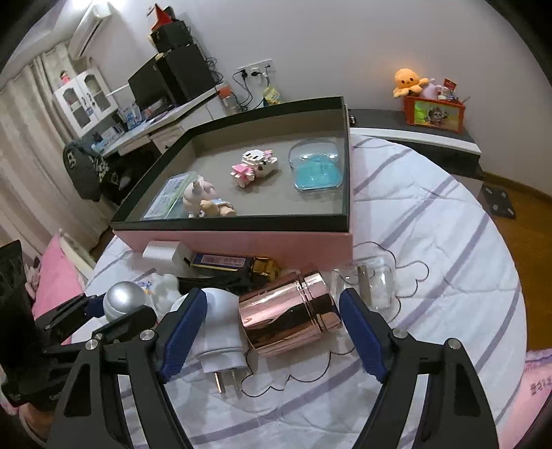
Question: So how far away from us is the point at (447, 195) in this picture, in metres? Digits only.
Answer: 0.154

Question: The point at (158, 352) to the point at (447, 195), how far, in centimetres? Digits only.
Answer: 24.9

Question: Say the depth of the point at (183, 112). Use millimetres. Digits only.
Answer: 927

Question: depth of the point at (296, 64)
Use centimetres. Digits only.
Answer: 92.0

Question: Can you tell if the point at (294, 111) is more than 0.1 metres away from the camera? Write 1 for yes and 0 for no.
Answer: 1

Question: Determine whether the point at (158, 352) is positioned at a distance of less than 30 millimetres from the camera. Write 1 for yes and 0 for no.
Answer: 0

